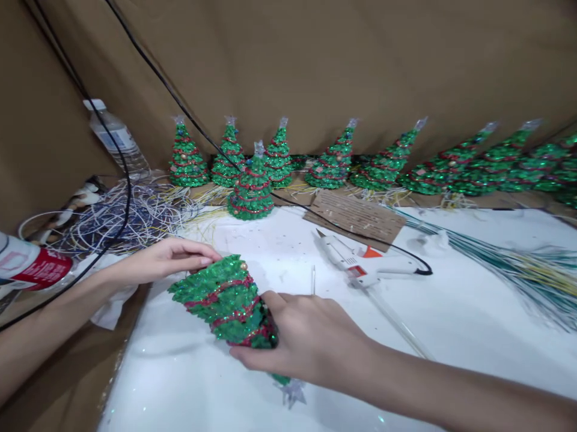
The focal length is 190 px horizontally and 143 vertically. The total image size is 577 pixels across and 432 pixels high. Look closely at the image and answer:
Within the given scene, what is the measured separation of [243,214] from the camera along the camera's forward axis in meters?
0.366

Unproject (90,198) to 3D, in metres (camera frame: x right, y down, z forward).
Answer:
(-0.416, -0.049, 0.318)

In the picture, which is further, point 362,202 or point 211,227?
point 362,202

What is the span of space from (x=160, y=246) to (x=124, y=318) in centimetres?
14.1

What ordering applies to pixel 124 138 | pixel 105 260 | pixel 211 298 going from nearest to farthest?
pixel 211 298 → pixel 105 260 → pixel 124 138

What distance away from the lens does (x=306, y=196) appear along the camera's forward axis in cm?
47.0

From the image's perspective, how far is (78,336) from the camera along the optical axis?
0.574 ft

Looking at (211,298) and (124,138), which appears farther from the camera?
(124,138)

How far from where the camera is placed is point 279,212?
0.424 metres

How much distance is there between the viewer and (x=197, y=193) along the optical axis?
41.2 cm

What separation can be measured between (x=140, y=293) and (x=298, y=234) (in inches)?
11.33

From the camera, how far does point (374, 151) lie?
21.04 inches

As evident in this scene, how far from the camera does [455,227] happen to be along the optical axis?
1.535ft

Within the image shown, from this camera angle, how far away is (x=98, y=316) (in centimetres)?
19.3

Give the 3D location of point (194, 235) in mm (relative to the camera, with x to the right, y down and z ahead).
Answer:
(-178, 50, 329)

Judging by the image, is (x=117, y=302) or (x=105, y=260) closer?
(x=117, y=302)

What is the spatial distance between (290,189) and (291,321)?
38.1 cm

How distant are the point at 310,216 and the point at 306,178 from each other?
0.540 ft

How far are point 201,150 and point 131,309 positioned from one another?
46.3 centimetres

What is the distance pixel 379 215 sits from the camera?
1.412ft

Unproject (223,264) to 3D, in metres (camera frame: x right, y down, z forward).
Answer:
(-0.073, 0.074, 0.203)

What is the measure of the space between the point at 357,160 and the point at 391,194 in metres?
0.172

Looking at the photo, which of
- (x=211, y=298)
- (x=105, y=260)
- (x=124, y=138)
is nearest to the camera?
(x=211, y=298)
